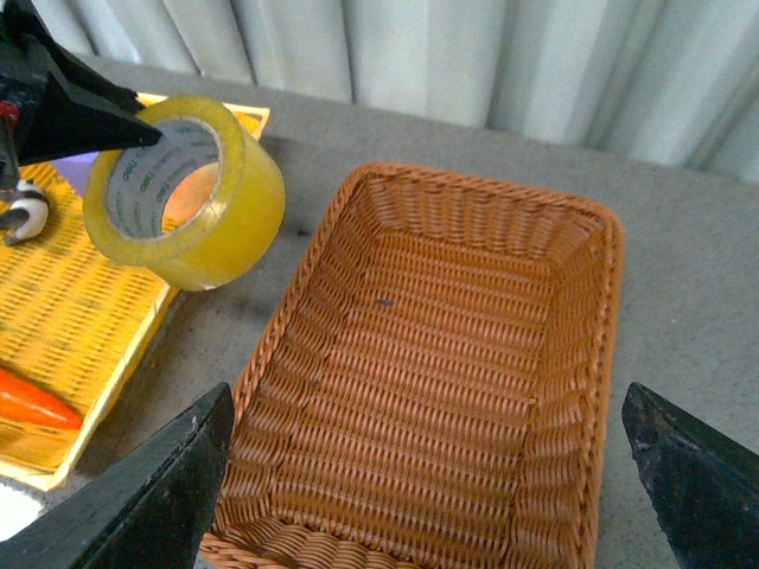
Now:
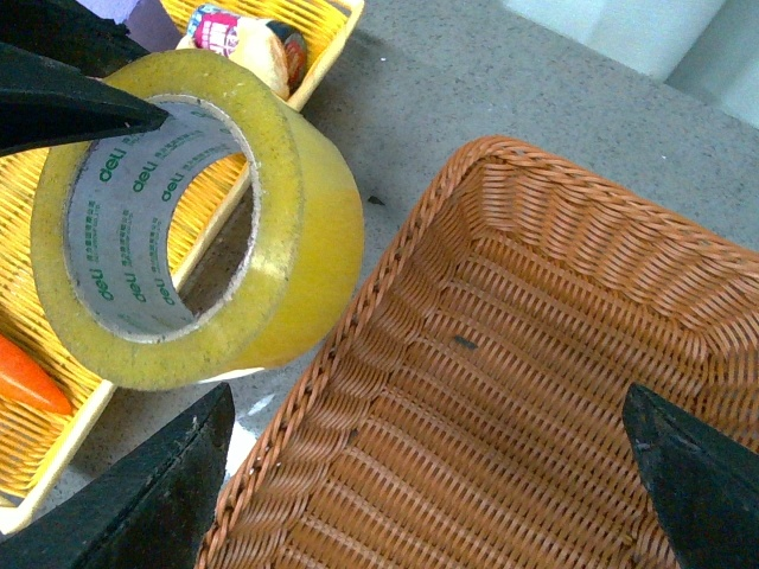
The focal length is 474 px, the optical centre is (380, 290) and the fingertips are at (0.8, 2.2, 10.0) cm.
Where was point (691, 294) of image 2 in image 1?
[527, 232]
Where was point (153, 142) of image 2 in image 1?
[152, 157]
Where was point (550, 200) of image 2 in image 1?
[419, 196]
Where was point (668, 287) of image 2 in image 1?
[511, 232]
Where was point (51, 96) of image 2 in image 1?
[109, 114]
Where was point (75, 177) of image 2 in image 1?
[110, 174]
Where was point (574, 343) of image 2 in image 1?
[460, 284]
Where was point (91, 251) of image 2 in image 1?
[121, 217]
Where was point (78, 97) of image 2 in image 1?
[121, 116]
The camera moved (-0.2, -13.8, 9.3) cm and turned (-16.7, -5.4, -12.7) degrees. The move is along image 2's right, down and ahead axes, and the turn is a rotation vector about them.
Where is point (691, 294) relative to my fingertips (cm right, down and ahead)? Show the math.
In image 1: (527, 232)
Lens distortion: small
Corrected for the turn = (527, 232) rotated by (16.7, 5.4, 12.7) degrees = (617, 123)
Shift in y = 123 − 294 = -171 px
Pixels from centre = 123 − 290 = -167 px
Depth = (focal length × move down − pixels from centre × move ahead) / shift = (474 × (-13.8) − (-167) × 9.3) / (-171) = (-6541.2 − (-1553.1)) / (-171) = -4988.1 / (-171) = 29.2 cm
Right of the camera ≈ 19.5 cm
Down from the camera ≈ 0.3 cm
From the fingertips = (right, down, depth) − fingertips = (19.5, 0.3, 29.2) − (0.8, 2.2, 10.0) = (18.7, -1.9, 19.2) cm
Is that point where the fingertips would close? no
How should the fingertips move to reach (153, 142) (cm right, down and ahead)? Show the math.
In image 1: (152, 157)
Lens distortion: small
Corrected for the turn = (152, 157) rotated by (16.7, 5.4, 12.7) degrees = (229, -51)
Shift in y = -51 − 142 = -193 px
Pixels from centre = -51 − 290 = -341 px
Depth = (focal length × move down − pixels from centre × move ahead) / shift = (474 × (-13.8) − (-341) × 9.3) / (-193) = (-6541.2 − (-3171.3)) / (-193) = -3369.9 / (-193) = 17.5 cm
Right of the camera = (x − centre x) × depth / focal length = (153 − 380) × 17.5 / 474 = -8.4 cm
Down from the camera = (y − centre y) × depth / focal length = (142 − 290) × 17.5 / 474 = -5.5 cm
From the fingertips = (right, down, depth) − fingertips = (-8.4, -5.5, 17.5) − (0.8, 2.2, 10.0) = (-9.2, -7.7, 7.5) cm
Is that point where the fingertips would close? no
